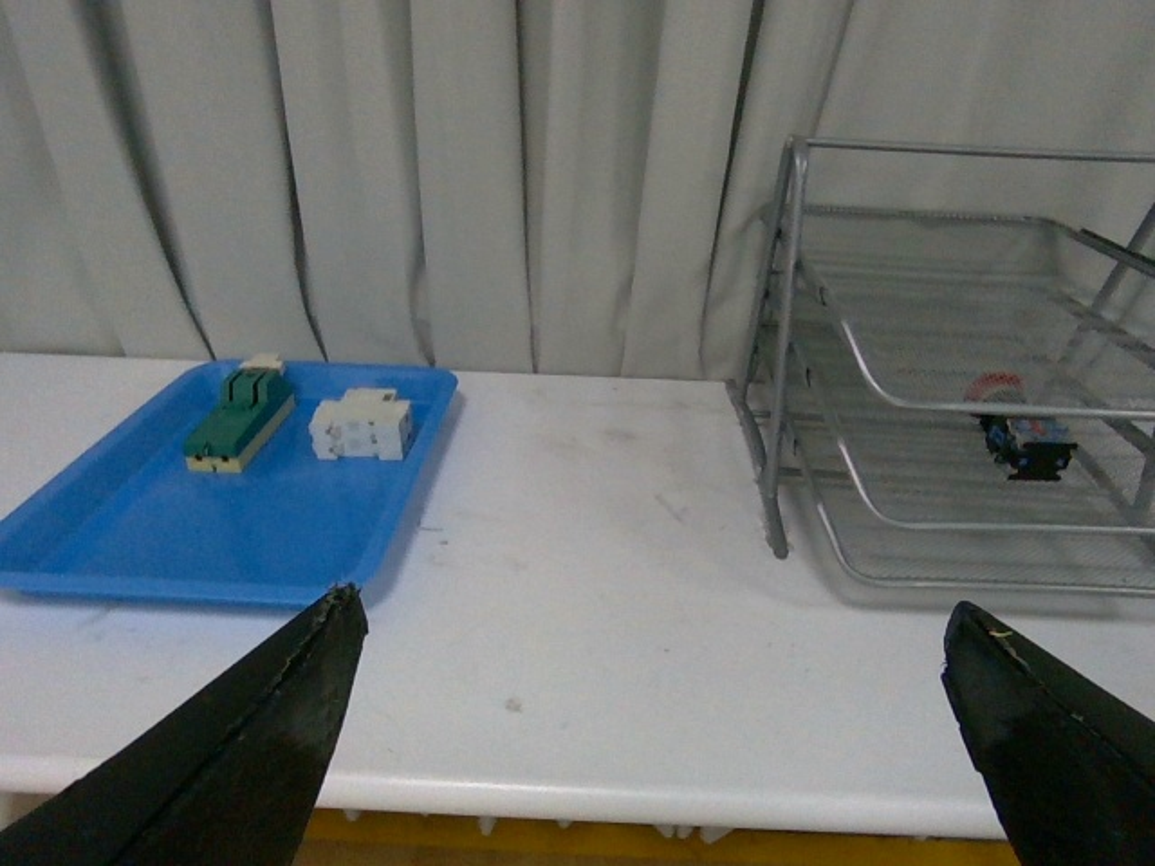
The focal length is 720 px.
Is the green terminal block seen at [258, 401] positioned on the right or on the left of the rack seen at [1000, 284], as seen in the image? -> Left
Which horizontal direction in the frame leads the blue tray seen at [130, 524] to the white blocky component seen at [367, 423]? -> Right
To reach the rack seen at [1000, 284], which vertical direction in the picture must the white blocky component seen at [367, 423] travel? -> Up
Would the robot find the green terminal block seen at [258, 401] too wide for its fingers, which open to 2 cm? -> Yep
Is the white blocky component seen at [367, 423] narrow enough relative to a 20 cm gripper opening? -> Yep
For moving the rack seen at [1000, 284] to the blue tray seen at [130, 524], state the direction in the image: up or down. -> Down
